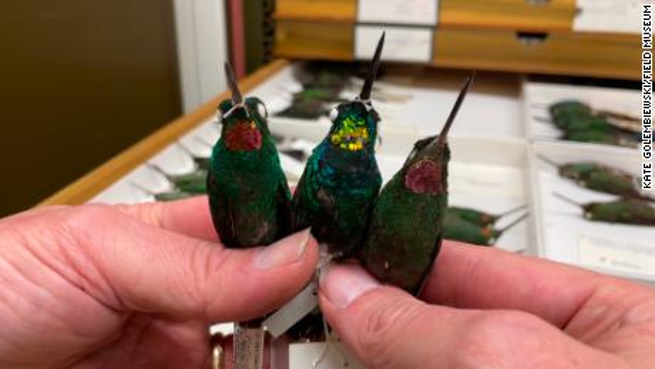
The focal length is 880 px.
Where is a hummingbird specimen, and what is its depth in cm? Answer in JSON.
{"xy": [343, 174], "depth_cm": 21.3}
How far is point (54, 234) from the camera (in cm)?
22.9
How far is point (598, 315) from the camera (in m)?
0.221
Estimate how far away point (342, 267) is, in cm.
23.1
